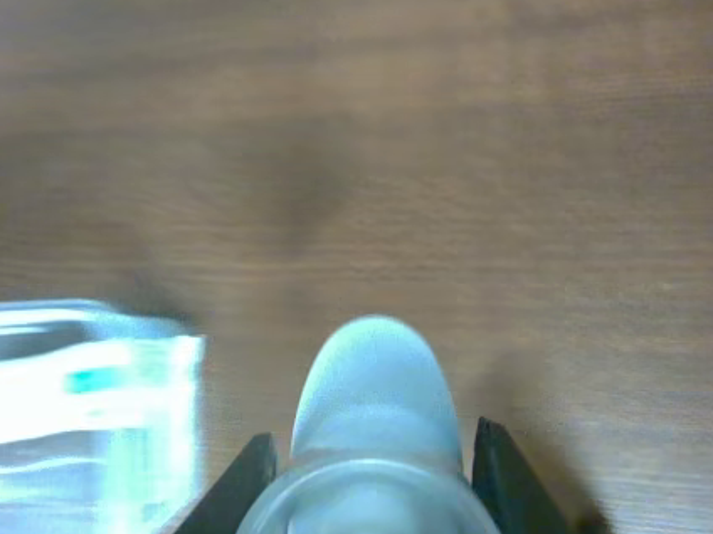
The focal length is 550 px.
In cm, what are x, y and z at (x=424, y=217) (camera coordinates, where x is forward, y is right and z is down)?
(31.9, 3.9, -2.9)

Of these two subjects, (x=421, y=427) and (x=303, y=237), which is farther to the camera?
(x=303, y=237)

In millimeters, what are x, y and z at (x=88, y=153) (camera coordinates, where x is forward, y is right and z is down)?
(361, -181, -76)

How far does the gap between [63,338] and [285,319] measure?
5.98 inches

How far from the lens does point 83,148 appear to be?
0.362m

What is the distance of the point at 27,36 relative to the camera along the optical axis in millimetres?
377

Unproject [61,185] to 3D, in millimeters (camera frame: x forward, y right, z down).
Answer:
(363, -200, -55)

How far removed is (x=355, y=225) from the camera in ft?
1.067

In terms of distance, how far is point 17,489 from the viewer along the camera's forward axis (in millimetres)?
350

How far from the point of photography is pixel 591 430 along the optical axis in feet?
0.965

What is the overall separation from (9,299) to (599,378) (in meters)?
0.374

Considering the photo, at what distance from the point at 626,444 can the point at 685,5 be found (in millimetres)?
243

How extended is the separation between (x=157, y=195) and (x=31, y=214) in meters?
0.095

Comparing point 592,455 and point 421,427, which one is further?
point 592,455

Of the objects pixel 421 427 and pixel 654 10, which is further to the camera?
pixel 654 10

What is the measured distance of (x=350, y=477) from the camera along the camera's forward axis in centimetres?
7.2

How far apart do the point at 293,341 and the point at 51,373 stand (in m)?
0.140

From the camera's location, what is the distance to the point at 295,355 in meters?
0.325

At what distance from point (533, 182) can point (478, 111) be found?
52mm

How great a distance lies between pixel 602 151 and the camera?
0.304 meters

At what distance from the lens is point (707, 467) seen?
0.283 meters
